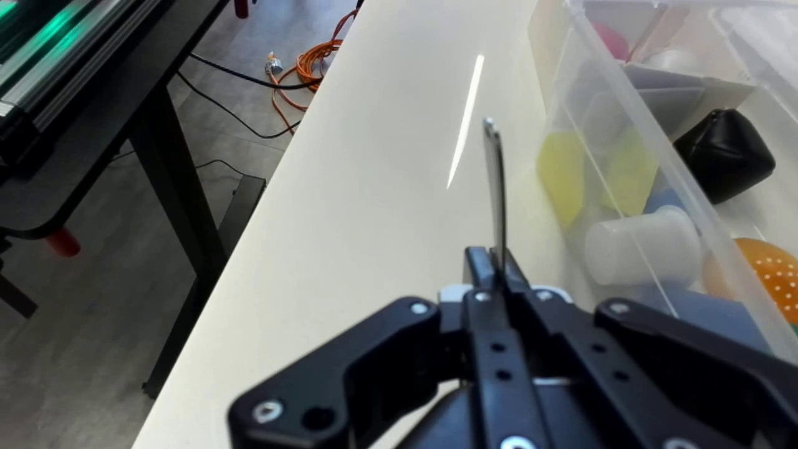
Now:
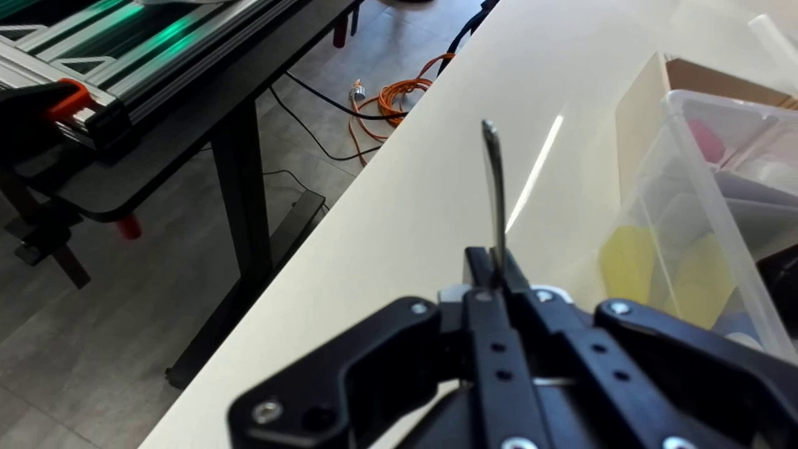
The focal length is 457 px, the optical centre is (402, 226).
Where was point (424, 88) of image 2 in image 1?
[337, 49]
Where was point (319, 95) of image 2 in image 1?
[234, 73]
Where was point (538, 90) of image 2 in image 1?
[452, 23]
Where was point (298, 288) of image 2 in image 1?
[259, 253]
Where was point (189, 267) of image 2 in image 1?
[139, 279]
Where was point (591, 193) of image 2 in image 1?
[519, 111]
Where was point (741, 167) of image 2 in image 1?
[647, 60]
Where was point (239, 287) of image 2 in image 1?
[197, 286]
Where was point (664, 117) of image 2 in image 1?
[568, 18]
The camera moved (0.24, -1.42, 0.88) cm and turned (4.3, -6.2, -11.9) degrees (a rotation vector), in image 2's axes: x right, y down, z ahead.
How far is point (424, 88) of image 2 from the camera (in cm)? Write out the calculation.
In image 1: (337, 49)
Lens distortion: small
Without the rotation = (337, 49) rotated by (-4.3, 6.2, 11.9) degrees = (421, 84)
Disparity in y = 84 - 88 = -4 px, too small to triangulate
Estimated depth ≈ 169.4 cm
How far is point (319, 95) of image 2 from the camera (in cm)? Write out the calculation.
In image 1: (234, 73)
Lens distortion: small
Without the rotation = (234, 73) rotated by (-4.3, 6.2, 11.9) degrees = (321, 89)
Disparity in y = 89 - 95 = -6 px, too small to triangulate
Estimated depth ≈ 160.1 cm
